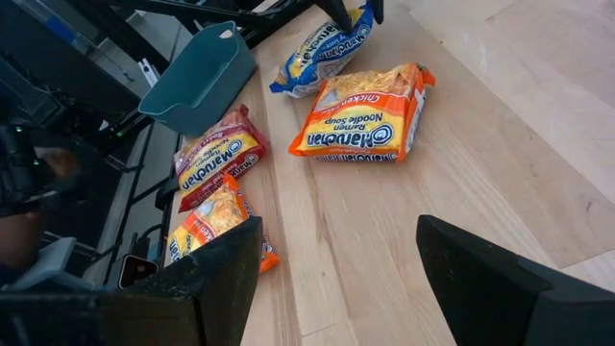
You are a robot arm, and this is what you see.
**Question:** Does the TCP fall short of the blue-and-yellow noodle packet located at x=328, y=49 after 20 cm along its heading?
(1) Yes (2) No
**Answer:** (1)

**Question:** Tell me if the tool tip is pointed at the crinkly orange plastic noodle packet located at x=361, y=121 with no more than 5 cm of miss.
(1) Yes (2) No
**Answer:** (1)

**Question:** How far off are the gripper fingertips from the orange-yellow packet located at x=223, y=211?
(1) 24.9 cm (2) 12.3 cm
**Answer:** (1)

